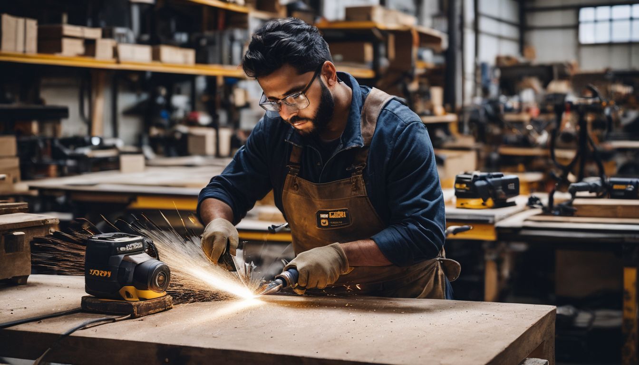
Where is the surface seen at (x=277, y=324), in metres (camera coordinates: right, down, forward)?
(-0.11, 0.37, 1.78)

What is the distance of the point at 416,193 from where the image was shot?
212 centimetres

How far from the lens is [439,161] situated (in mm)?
6223

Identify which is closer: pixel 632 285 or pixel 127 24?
pixel 632 285

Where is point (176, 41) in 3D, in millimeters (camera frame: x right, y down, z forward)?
(-1211, -1191, 5797)

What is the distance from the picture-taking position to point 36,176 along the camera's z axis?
15.0ft

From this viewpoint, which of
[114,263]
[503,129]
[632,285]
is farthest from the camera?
[503,129]

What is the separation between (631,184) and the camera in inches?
149

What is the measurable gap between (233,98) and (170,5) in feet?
3.41

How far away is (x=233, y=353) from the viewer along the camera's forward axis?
1.55m

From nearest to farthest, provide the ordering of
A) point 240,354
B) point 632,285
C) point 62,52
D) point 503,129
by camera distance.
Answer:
point 240,354 < point 632,285 < point 62,52 < point 503,129

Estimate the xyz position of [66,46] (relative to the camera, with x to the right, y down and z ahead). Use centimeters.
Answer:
(-172, -93, 466)

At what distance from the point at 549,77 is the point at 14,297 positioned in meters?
7.84

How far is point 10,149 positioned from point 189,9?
121 inches

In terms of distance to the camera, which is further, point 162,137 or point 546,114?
point 546,114

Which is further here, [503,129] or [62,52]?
[503,129]

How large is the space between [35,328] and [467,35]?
49.0ft

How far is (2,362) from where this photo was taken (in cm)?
231

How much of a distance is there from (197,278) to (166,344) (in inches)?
23.5

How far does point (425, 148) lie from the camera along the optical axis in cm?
218

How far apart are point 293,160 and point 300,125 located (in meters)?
0.17

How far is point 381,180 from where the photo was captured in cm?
221

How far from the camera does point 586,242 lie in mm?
3363
